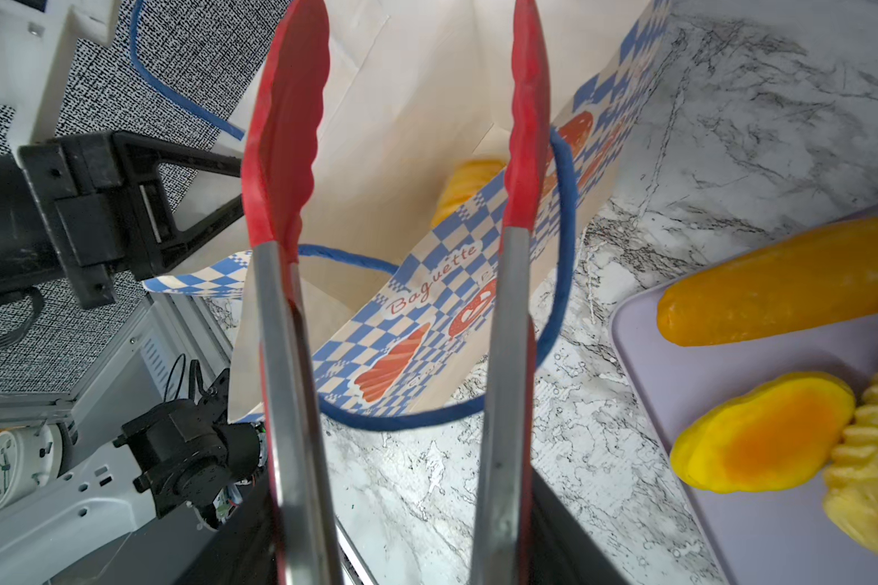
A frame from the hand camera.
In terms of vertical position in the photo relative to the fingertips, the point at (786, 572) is further down.
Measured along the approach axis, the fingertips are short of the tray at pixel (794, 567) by 0.09 m.
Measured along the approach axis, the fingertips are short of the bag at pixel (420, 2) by 0.22 m.
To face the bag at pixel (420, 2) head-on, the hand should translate 0.01 m to the right and 0.12 m up.
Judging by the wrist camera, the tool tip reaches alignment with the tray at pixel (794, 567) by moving down.
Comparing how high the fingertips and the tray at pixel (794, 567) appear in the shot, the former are higher.
